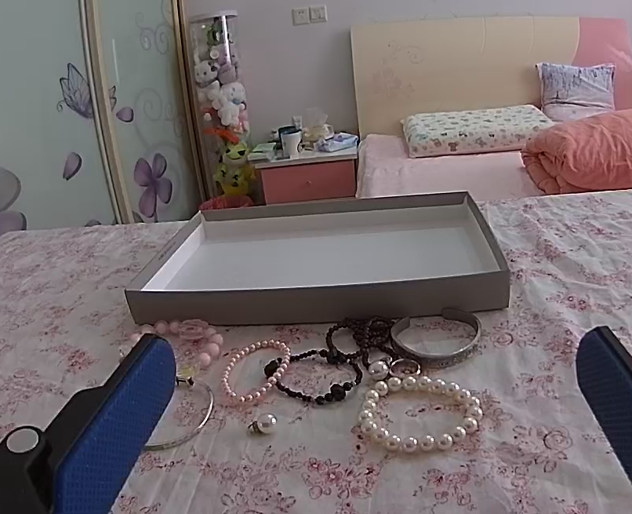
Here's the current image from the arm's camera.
How much distance separates the camera from the spot at (571, 169)? In meters, please. Round it. Return JSON.
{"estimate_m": 1.1}
For the log: distance between the spot at (521, 85) and the spot at (445, 178)? In meters, please. Round it. Return JSON.
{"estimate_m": 0.9}
Based on this photo, what's the distance between the spot at (333, 150) and the spot at (382, 132)? In meters, please. Round it. Return JSON.
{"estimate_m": 0.3}
the spot at (602, 238) further from lens than the spot at (445, 178)
Return JSON.
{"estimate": false}
Tell me the distance from the viewpoint to the spot at (333, 150). In meters, please. Round it. Return JSON.
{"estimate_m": 2.2}
Tell me the distance from the viewpoint to the spot at (521, 85). In meters, please. Round it. Return JSON.
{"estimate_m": 2.1}
What depth does the camera see the spot at (382, 132) at? In meters, please. Round it. Return JSON.
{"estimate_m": 2.3}
Let me check the distance from the spot at (242, 33) to the spot at (602, 238). In meters, please. Round it. Return JSON.
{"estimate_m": 2.2}
